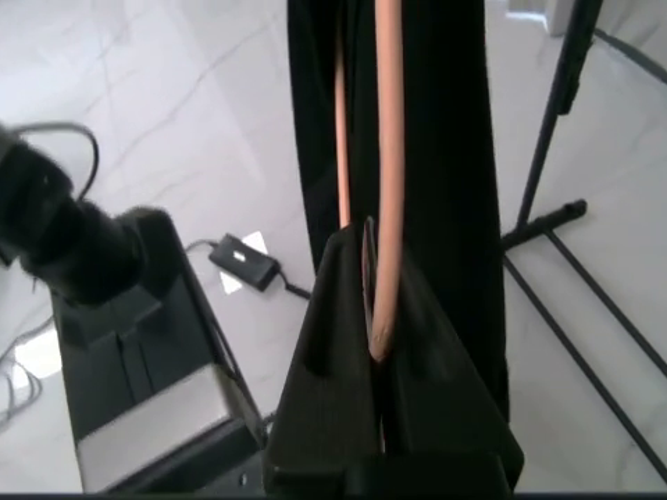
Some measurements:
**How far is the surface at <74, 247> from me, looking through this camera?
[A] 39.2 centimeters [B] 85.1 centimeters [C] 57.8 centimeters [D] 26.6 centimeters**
[A] 39.2 centimeters

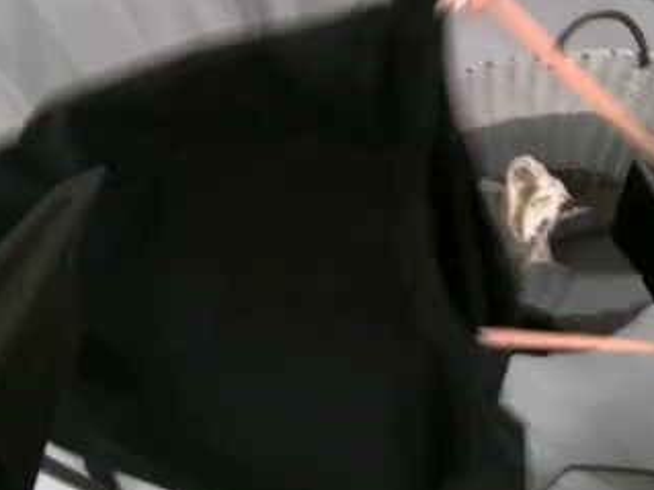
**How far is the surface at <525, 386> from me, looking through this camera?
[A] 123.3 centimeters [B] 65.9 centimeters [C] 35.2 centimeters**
[A] 123.3 centimeters

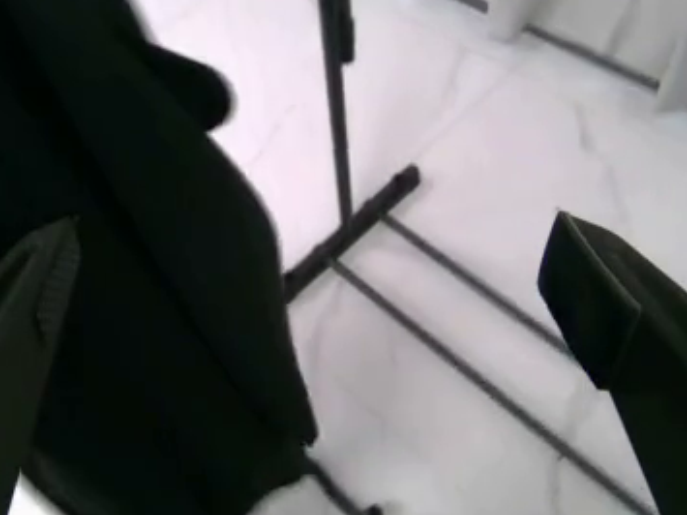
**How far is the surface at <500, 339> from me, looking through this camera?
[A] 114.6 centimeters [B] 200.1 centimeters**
[A] 114.6 centimeters

